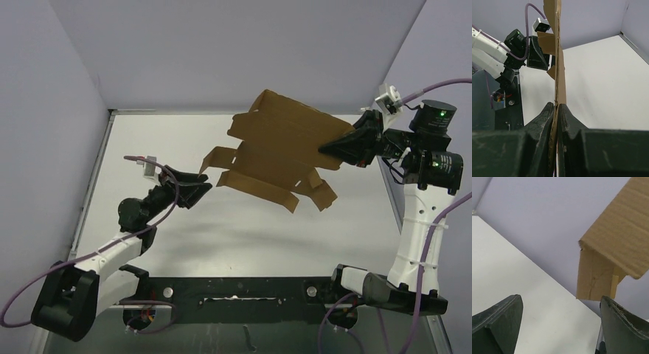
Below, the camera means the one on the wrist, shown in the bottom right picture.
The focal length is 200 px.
**Along the approach direction, how far is the box at (645, 214) past the fingertips?**
1.8 centimetres.

**How far does the box at (645, 214) sit to either side of the jaws?**
Right: 4.9 centimetres.

